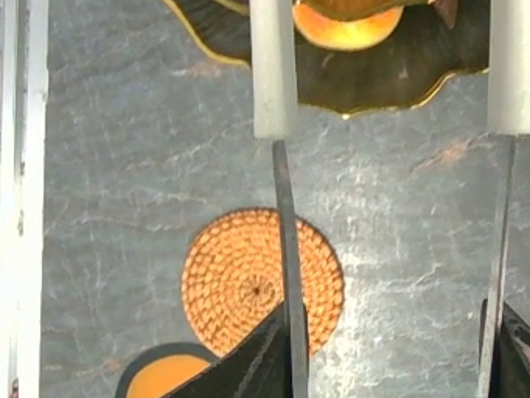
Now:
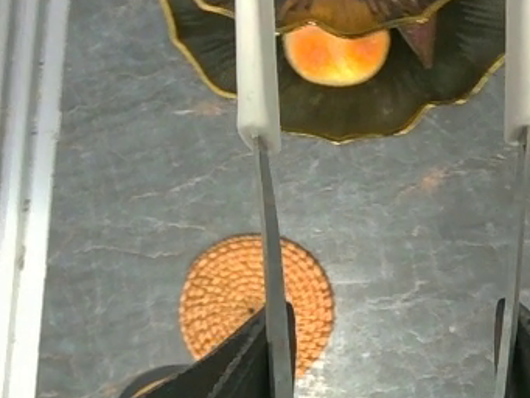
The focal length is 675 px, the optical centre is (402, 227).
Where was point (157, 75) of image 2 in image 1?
[150, 30]
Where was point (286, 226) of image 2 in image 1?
[293, 200]
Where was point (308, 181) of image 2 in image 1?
[316, 151]
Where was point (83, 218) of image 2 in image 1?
[78, 187]
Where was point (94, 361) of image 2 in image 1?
[97, 336]
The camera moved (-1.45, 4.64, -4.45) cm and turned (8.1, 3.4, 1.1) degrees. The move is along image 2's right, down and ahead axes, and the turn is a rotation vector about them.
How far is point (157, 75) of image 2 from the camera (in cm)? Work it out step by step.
In image 1: (150, 30)
Lens distortion: small
Corrected for the turn = (150, 30) rotated by (-8.1, -3.4, -1.1) degrees = (109, 132)
Shift in y = 132 - 75 = 57 px
Pixels from centre = 132 - 227 = -95 px
Depth = (focal length * move down - pixels from centre * move ahead) / shift = (675 * 4.64 - (-95) * (-4.45)) / 57 = (3132 - 422.75) / 57 = 2709.25 / 57 = 47.5 cm
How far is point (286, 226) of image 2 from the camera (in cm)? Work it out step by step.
In image 1: (293, 200)
Lens distortion: small
Corrected for the turn = (293, 200) rotated by (-8.1, -3.4, -1.1) degrees = (251, 298)
Shift in y = 298 - 226 = 72 px
Pixels from centre = 298 - 227 = 71 px
Depth = (focal length * move down - pixels from centre * move ahead) / shift = (675 * 4.64 - 71 * (-4.45)) / 72 = (3132 - (-315.95)) / 72 = 3447.95 / 72 = 47.9 cm
